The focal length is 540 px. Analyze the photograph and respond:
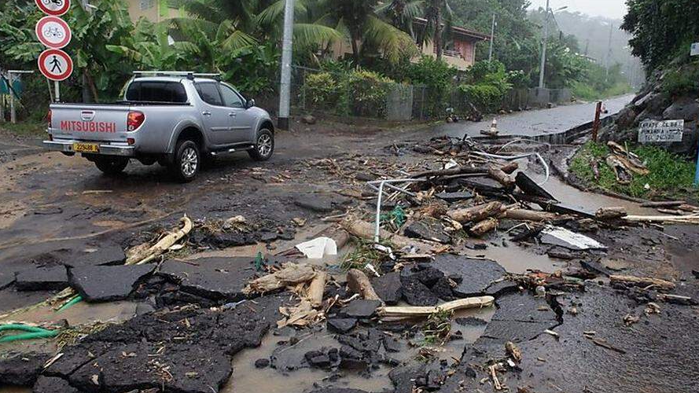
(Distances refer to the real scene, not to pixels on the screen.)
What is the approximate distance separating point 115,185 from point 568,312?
27.0 feet

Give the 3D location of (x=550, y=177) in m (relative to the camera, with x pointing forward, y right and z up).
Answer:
(13.63, 5.09, 0.48)

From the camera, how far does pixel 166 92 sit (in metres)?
11.0

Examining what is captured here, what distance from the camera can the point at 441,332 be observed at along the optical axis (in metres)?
4.80

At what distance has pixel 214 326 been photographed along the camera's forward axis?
15.5 feet

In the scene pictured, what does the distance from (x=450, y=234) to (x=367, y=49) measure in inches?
859

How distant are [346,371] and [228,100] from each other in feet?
29.8

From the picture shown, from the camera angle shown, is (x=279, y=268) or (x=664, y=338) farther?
(x=279, y=268)

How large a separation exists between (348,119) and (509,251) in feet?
56.6

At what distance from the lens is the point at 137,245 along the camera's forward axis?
270 inches

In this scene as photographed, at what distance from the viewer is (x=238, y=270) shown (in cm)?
607

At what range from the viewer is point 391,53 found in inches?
1069

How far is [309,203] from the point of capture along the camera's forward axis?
366 inches

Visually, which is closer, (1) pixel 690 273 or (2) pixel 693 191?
(1) pixel 690 273

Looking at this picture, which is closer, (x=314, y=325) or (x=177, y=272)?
(x=314, y=325)

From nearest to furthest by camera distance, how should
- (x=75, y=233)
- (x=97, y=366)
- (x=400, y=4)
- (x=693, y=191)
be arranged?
(x=97, y=366) → (x=75, y=233) → (x=693, y=191) → (x=400, y=4)

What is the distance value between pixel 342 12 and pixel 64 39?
17702 millimetres

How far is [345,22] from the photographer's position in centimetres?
2745

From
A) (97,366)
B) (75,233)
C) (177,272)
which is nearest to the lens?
(97,366)

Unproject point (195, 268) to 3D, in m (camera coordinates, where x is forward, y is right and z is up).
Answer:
(6.01, -1.69, -0.79)

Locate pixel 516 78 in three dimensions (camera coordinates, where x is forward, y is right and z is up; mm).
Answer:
(43634, 13434, 9387)

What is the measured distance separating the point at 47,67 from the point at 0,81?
28.5 feet

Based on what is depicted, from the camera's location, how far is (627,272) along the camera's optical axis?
260 inches
